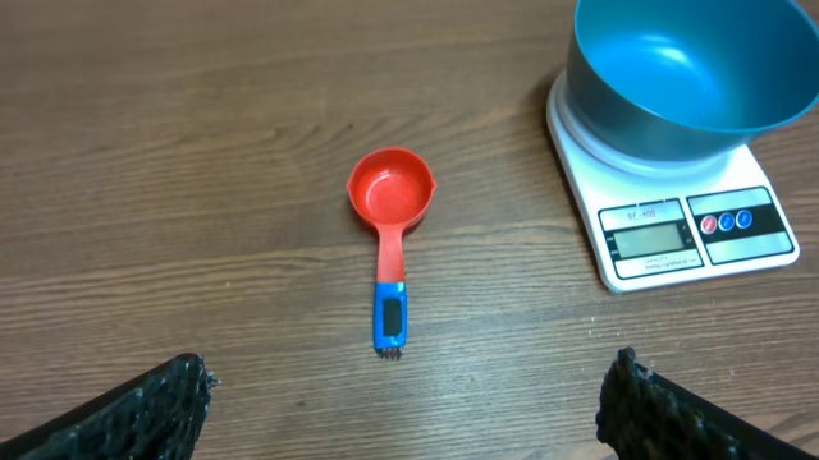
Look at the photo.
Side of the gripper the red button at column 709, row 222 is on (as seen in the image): right
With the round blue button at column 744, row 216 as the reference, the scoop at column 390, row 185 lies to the left in the picture.
